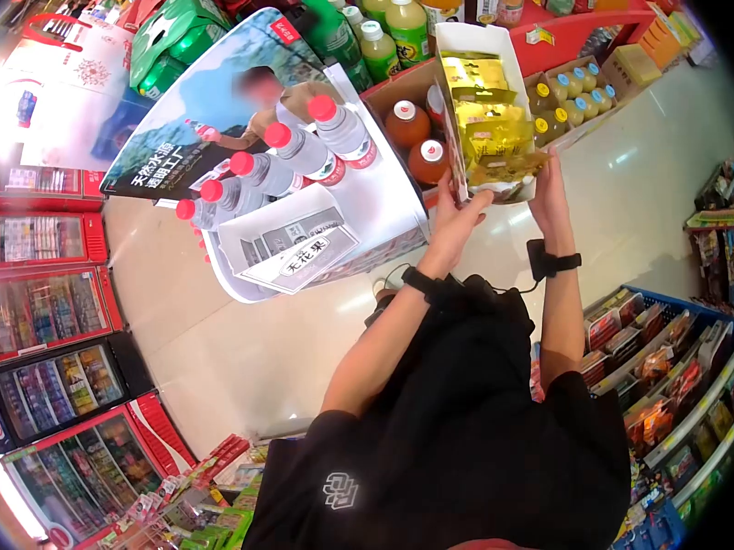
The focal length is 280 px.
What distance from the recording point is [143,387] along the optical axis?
6.397 feet

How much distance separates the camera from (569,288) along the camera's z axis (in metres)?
0.35

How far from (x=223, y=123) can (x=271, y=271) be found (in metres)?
0.23

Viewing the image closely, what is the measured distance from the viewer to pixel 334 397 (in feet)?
1.17

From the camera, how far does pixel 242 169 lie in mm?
327

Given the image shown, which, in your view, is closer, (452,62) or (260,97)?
(260,97)

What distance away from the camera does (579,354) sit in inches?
13.51

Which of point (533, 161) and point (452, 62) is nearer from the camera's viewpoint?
point (533, 161)

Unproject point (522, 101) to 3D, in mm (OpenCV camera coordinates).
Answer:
(224, -239, 295)

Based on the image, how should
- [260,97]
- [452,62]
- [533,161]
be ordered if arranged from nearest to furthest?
[260,97]
[533,161]
[452,62]

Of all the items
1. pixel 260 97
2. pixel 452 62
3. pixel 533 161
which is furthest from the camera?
pixel 452 62

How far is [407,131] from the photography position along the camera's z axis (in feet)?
1.52

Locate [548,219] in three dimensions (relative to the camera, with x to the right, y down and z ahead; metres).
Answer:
(0.274, -0.081, 0.353)

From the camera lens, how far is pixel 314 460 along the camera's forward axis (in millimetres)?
257

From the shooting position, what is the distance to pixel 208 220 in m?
0.44

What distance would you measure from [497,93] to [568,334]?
36.8 cm

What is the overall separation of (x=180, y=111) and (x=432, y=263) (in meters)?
0.36

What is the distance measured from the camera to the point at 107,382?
5.280 feet

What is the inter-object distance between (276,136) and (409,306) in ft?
0.91

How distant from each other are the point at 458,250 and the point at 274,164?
1.004 ft

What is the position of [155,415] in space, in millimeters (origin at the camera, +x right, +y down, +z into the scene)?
(-2003, 1383, 1882)

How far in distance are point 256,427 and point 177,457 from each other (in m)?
1.04
